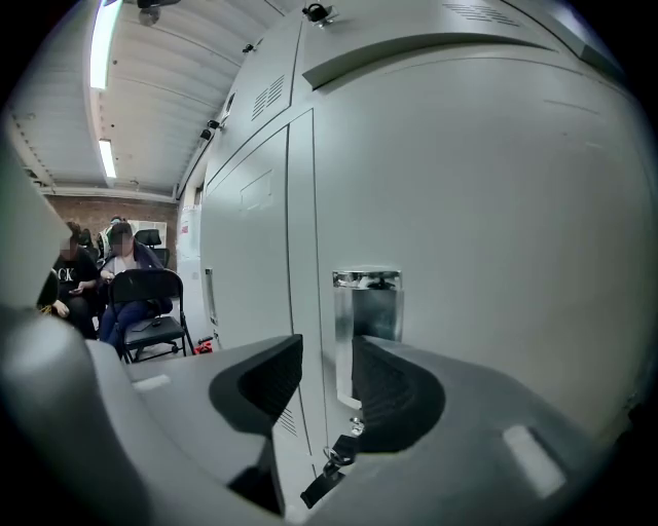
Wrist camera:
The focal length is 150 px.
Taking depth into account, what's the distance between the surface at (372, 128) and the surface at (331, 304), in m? It comes to 0.117 m.
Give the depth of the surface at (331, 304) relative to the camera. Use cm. Looks like 10.0 cm.
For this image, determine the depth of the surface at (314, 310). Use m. Roughly 0.109 m.
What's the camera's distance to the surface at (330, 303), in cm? Maybe 10.0 cm.
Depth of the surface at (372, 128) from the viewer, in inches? Close to 3.1 in.
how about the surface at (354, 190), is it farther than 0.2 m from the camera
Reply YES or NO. NO
